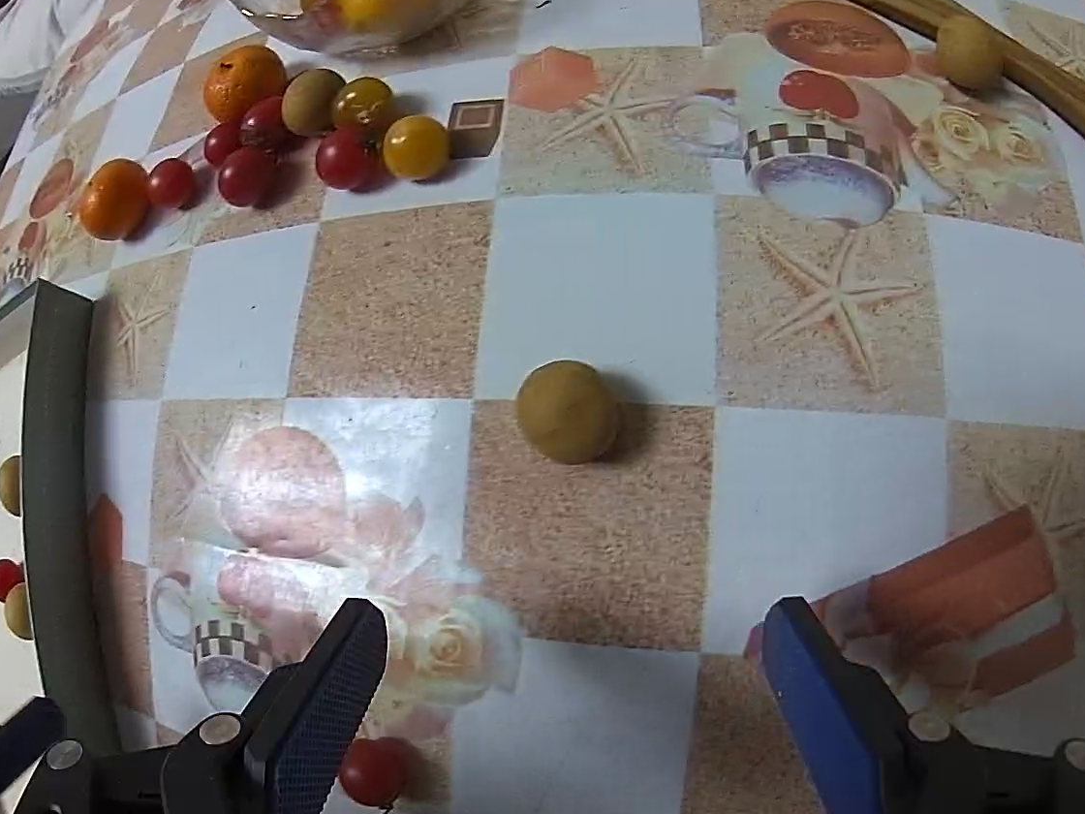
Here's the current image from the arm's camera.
### If this shot were printed on clear film and looked at from the front, would the red tomato at (374,767) appear on the left or right of the rough tan round fruit at (568,414)?
left

### After rotating the frame by 180°, which direction from the red tomato at (374,767), left or right, would you look to find the rough tan round fruit at (568,414)?
left

